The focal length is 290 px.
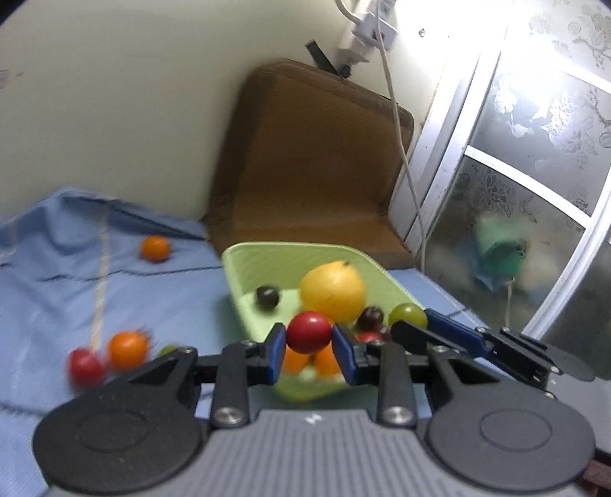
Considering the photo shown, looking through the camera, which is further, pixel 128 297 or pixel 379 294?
pixel 379 294

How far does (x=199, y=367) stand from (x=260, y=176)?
1.138ft

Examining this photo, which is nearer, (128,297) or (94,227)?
(128,297)

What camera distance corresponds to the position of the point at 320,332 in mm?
141

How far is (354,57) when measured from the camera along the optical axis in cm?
35.9

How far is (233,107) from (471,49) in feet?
1.73

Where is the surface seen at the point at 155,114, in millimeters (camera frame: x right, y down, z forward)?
(-187, -169, 296)

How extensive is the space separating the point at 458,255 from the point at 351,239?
26.7 cm

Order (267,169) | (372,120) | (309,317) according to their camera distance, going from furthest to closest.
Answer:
(372,120)
(267,169)
(309,317)

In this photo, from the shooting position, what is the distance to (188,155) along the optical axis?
1.147 ft

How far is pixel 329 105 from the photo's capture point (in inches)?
15.11

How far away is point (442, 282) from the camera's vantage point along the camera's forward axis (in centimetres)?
59.4

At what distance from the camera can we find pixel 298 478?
3.9 centimetres

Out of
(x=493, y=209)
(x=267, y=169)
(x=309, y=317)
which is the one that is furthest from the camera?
(x=493, y=209)

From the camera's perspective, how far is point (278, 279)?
0.997 feet

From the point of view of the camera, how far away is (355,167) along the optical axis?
482 millimetres

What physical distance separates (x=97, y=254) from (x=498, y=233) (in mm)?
657

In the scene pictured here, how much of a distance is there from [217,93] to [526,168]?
1.778 feet

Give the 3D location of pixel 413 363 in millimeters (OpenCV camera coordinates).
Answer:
(38, 40, 90)

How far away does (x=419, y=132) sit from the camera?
1.798 feet

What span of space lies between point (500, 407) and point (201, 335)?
227 mm

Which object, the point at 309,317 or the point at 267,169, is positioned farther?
the point at 267,169

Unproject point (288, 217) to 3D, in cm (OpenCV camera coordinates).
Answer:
(-2.7, -5.0, 45.9)
